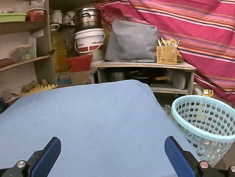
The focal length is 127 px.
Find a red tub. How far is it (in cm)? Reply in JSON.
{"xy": [79, 63], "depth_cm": 96.8}
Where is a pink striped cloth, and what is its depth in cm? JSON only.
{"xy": [183, 13], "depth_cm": 83.4}
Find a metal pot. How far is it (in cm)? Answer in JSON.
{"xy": [88, 18], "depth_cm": 97.7}
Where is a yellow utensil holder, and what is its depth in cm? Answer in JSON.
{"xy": [167, 55], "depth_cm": 79.3}
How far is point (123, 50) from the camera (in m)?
0.984
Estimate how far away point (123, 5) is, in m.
1.006
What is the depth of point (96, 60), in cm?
116.7
